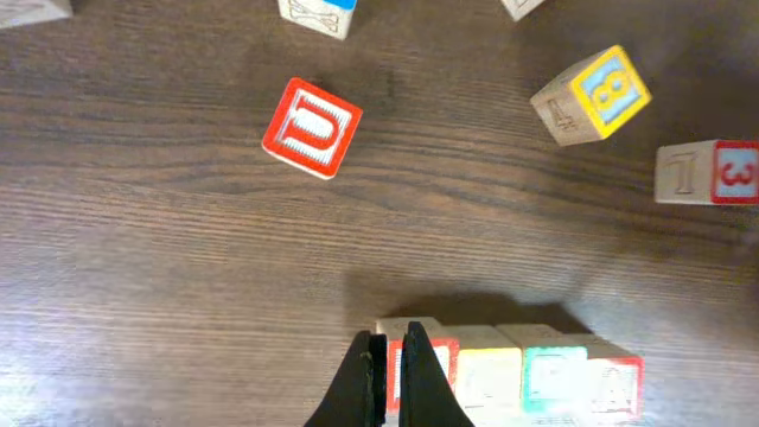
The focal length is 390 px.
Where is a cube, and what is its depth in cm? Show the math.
Pixel: (707, 170)
Opposite edges: (706, 141), (706, 203)
Size in pixels = 203 − 141 = 62 px
Real size ≈ 2.9 cm
Depth = focal length × real size / size in pixels = 390 × 2.9 / 62 = 18.2 cm
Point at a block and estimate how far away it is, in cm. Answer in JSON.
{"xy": [594, 96], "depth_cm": 16.6}
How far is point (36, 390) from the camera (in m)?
0.163
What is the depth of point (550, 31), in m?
0.193
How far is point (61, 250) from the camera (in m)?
0.162
